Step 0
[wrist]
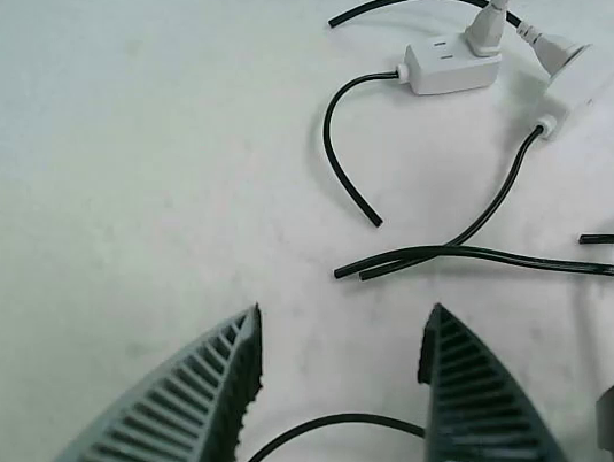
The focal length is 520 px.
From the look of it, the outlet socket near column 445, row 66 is 11 inches from the camera.
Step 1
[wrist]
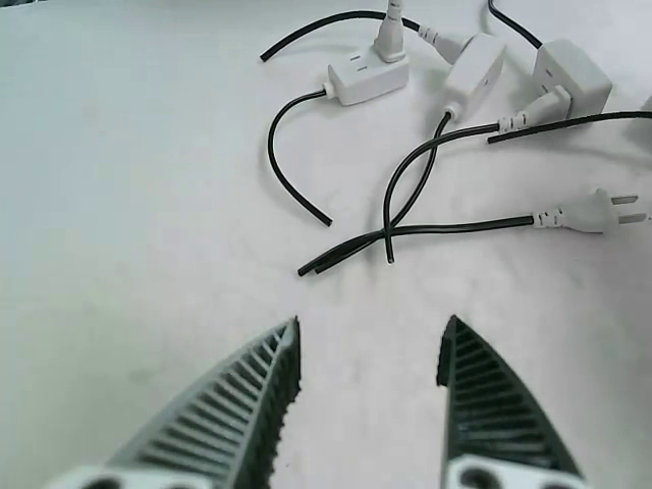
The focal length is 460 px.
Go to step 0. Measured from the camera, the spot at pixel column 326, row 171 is 11 inches away.
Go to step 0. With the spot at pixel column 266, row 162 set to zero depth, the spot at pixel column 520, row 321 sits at -2 inches.
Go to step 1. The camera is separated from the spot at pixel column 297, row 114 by 12 inches.
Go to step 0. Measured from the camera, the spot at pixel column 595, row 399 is 8 inches away.
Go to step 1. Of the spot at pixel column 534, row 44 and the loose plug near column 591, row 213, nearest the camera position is the loose plug near column 591, row 213.
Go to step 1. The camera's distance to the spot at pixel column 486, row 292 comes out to 9 inches.
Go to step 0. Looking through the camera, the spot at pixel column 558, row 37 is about 11 inches away.
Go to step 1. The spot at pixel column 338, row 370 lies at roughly 9 inches from the camera.
